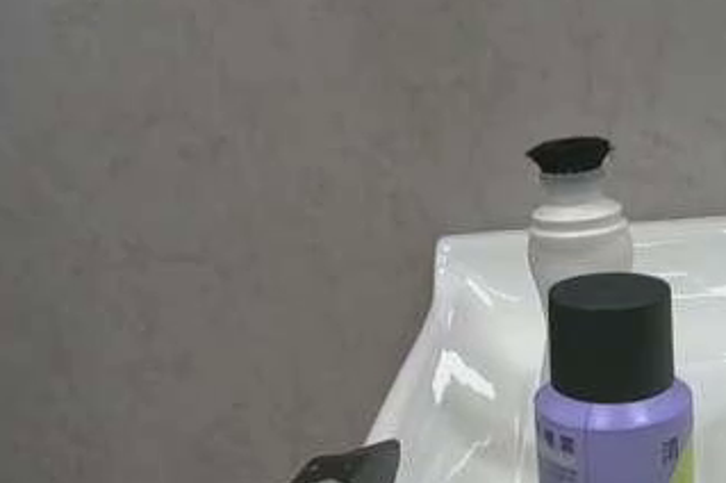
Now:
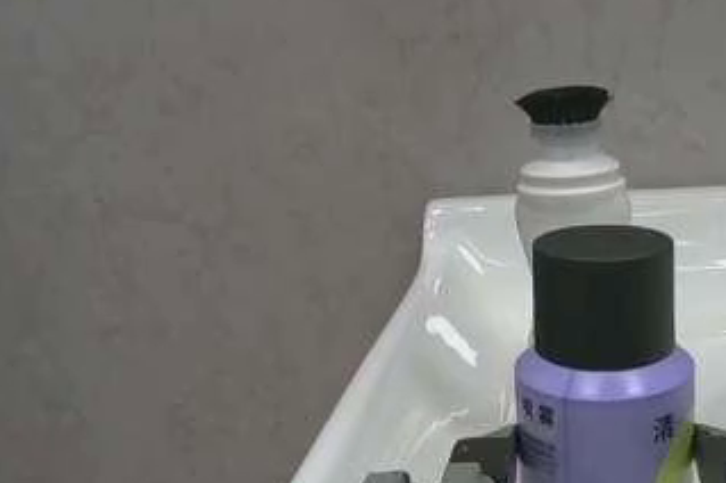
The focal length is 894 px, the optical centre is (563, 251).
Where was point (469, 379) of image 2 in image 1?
[488, 410]
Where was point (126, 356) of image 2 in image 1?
[151, 392]
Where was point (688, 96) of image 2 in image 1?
[681, 133]
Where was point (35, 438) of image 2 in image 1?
[63, 473]
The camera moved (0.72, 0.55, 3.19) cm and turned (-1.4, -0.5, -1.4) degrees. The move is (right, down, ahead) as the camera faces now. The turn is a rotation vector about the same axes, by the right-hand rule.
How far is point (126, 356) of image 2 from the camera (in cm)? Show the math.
Match in image 1: (151, 392)
Lens distortion: small
With the camera's turn undone = (151, 392) rotated by (1.4, 0.5, 1.4) degrees = (159, 359)
Disparity in x = 159 − 126 = 33 px
Pixels from centre = 159 − 563 = -404 px
Depth = (focal length × move right − pixels from centre × move ahead) / disparity = (894 × 0.72 − (-404) × 3.19) / 33 = (643.68 − (-1288.76)) / 33 = 1932.44 / 33 = 58.6 cm
